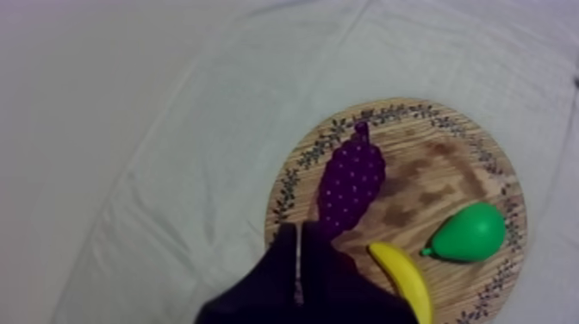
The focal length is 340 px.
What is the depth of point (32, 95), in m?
0.32
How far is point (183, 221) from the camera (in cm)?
45.4
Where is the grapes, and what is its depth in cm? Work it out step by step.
Location: (352, 183)
Edges: (326, 167), (374, 199)
Apparent size = sqrt((374 - 326)**2 + (199 - 167)**2) = 58 px
Real size ~ 6.5 cm
Distance = focal length * real size / apparent size = 340 * 6.5 / 58 = 38.1 cm
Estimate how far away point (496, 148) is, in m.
0.36
